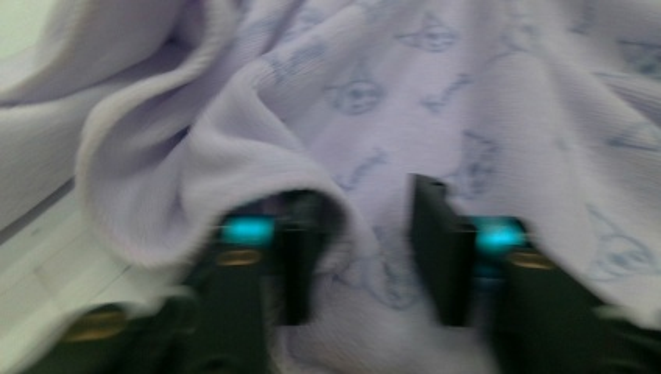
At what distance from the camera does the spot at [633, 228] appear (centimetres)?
about 9.0 cm

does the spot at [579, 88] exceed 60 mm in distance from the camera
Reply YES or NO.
YES

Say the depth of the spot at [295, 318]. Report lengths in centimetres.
about 7.7 cm

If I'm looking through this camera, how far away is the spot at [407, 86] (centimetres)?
about 13.1 cm

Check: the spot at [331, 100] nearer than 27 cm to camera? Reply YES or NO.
YES

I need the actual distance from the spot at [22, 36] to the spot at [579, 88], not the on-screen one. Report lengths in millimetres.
about 269 mm

